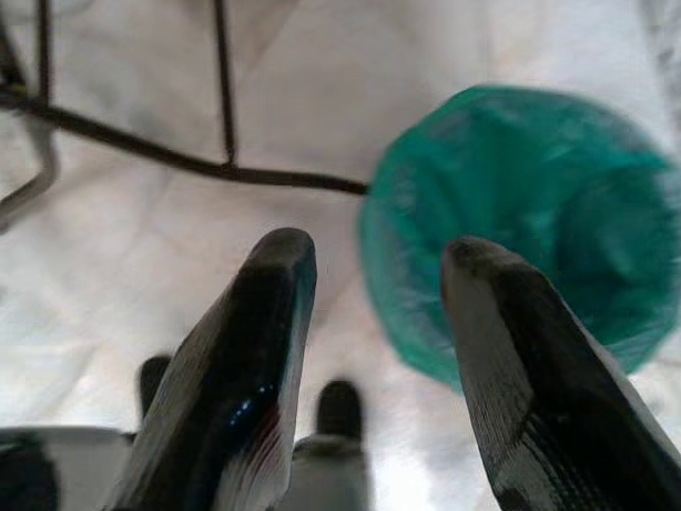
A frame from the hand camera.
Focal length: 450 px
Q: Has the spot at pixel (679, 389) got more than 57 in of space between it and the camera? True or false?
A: false
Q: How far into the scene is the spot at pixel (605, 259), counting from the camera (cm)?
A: 45.2 cm
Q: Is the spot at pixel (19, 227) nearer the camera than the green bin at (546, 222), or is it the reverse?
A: the green bin at (546, 222)
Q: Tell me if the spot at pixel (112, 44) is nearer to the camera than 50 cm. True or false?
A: false
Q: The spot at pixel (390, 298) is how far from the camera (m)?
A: 0.415 m
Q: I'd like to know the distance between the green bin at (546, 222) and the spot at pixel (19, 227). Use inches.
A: 31.1 in
